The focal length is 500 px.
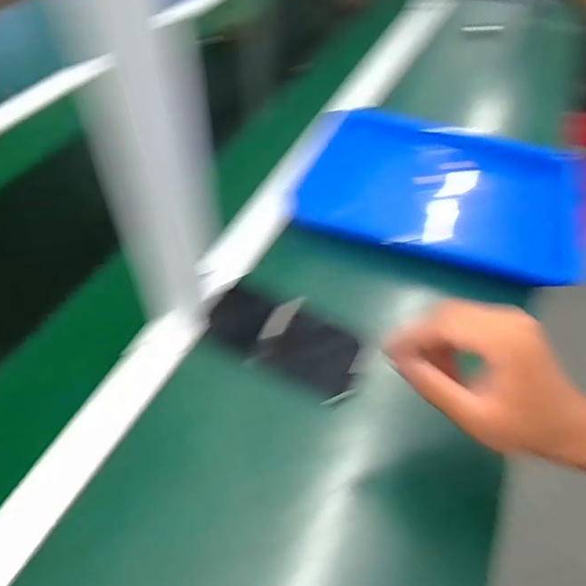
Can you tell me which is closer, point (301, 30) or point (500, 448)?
point (500, 448)

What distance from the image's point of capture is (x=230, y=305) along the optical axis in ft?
1.593

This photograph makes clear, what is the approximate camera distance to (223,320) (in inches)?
18.97

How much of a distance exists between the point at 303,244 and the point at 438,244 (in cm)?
15.4

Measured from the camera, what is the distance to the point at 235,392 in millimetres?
484

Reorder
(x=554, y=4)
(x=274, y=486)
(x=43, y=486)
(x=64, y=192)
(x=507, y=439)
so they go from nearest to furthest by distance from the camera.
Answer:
(x=507, y=439) → (x=43, y=486) → (x=274, y=486) → (x=64, y=192) → (x=554, y=4)

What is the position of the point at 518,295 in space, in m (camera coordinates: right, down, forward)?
(0.240, 0.003, 0.526)

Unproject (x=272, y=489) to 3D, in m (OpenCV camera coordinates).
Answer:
(-0.019, 0.188, 0.483)

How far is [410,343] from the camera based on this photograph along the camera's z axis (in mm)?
314

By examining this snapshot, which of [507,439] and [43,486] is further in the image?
[43,486]

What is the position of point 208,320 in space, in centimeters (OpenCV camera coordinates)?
(-7.9, 2.6, 47.8)

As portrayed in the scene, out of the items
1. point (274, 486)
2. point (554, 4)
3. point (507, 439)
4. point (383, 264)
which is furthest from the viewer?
point (554, 4)

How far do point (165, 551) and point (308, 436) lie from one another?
16.0 cm

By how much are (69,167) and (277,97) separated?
670mm

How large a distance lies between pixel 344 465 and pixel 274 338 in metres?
0.142

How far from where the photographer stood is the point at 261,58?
122.5cm

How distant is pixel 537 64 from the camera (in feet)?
3.695

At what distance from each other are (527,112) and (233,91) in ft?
2.426

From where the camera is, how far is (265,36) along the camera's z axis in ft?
3.909

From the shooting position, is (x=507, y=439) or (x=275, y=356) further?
(x=275, y=356)

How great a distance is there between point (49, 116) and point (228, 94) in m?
0.626

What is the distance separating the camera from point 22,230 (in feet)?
2.509

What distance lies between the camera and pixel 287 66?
4.081 ft
